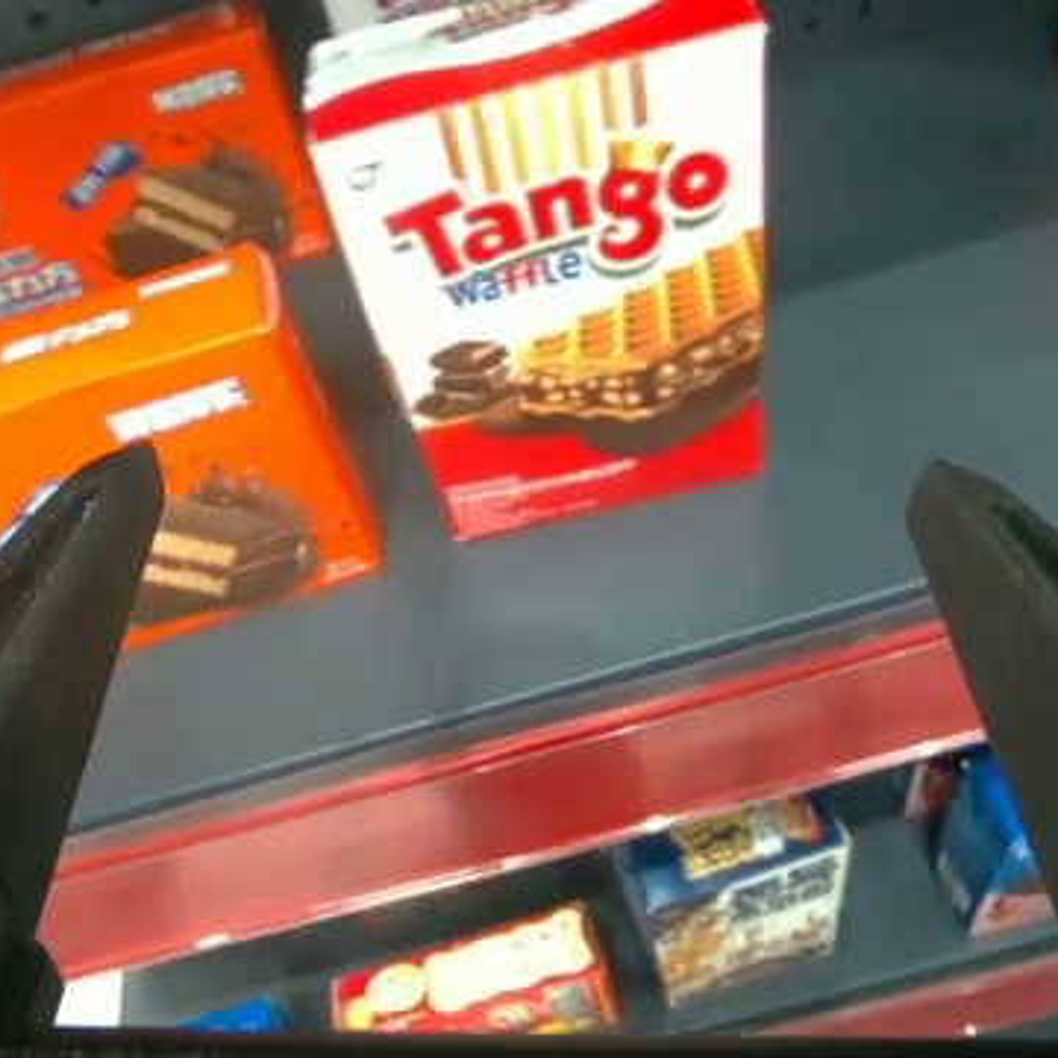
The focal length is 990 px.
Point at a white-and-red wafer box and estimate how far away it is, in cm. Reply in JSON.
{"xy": [539, 127], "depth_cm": 21.1}
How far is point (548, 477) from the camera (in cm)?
28.9
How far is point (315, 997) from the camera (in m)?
0.604
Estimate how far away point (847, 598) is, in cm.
26.8
